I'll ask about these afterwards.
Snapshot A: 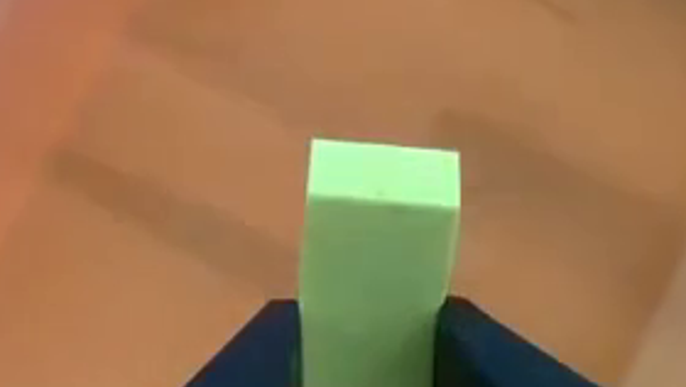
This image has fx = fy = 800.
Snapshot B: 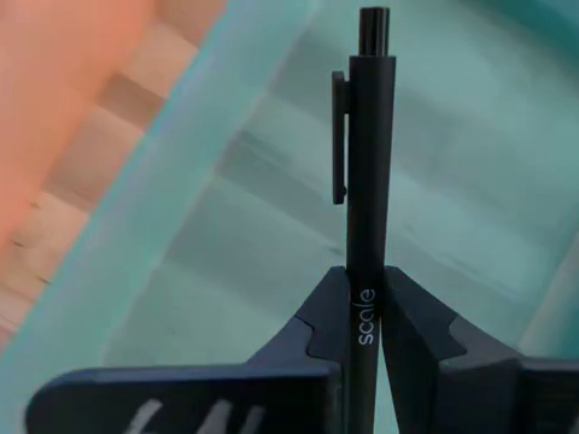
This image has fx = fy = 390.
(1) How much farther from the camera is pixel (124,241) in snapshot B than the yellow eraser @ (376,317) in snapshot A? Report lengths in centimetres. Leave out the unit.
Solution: 8
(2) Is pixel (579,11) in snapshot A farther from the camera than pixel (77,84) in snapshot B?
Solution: Yes.
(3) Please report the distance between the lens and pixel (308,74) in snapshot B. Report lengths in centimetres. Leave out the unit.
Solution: 18
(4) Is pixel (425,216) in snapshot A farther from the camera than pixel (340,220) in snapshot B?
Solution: No.
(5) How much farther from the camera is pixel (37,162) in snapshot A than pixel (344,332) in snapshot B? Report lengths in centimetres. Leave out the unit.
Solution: 14
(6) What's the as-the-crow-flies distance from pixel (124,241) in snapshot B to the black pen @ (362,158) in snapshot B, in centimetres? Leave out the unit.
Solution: 13
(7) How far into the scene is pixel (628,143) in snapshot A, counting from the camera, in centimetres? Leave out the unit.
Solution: 23
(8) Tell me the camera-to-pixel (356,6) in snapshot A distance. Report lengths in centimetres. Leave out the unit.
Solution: 22
